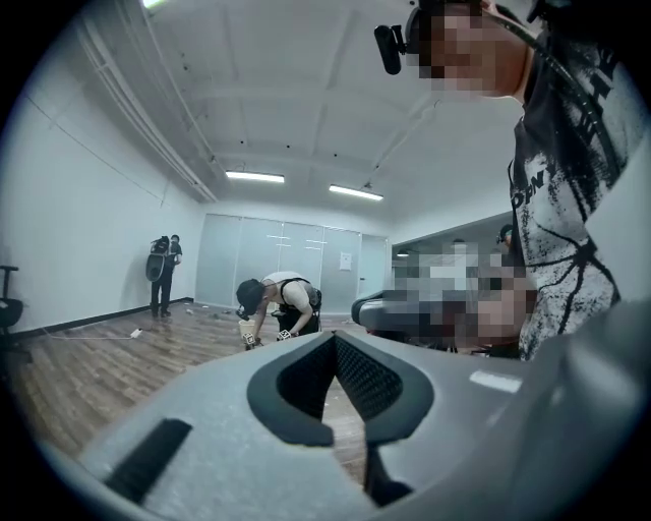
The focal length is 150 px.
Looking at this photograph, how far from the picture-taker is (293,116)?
220.2 centimetres

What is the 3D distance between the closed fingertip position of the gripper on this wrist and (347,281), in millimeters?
4285

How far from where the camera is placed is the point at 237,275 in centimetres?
356.4

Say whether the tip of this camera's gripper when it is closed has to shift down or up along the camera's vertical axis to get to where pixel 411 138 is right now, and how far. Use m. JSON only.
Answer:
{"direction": "up", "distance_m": 2.410}

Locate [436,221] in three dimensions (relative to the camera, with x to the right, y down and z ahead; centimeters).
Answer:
(239.7, -78.9, 299.1)

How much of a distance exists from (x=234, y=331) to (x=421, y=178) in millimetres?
5344

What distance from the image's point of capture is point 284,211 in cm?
398.6

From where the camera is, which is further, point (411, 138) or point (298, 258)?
point (298, 258)

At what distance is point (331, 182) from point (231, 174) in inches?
99.08

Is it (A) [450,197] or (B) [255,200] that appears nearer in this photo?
(A) [450,197]

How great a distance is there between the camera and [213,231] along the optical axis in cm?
347.0

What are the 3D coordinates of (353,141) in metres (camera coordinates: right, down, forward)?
(0.496, -2.410, 2.769)

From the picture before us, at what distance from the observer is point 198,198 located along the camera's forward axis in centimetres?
323.5

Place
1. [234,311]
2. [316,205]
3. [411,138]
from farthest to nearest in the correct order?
[316,205] → [234,311] → [411,138]

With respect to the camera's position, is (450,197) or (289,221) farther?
(289,221)

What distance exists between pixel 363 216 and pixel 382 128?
99.06 inches

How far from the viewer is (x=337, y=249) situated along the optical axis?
4297 millimetres

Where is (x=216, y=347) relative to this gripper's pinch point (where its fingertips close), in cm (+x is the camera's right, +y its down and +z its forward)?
(-151.4, 115.6, 147.5)

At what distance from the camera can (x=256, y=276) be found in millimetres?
3689

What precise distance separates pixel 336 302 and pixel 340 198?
3.019m

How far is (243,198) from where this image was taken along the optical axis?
12.200 feet

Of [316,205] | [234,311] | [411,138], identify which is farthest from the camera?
[316,205]

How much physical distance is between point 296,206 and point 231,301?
308.9 centimetres

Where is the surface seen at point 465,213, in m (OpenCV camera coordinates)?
(2.530, -0.811, 2.260)

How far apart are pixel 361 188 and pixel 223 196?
3.890 m

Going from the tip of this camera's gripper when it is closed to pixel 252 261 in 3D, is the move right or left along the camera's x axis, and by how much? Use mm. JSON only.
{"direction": "left", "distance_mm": 1982}

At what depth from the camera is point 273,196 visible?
392.3 centimetres
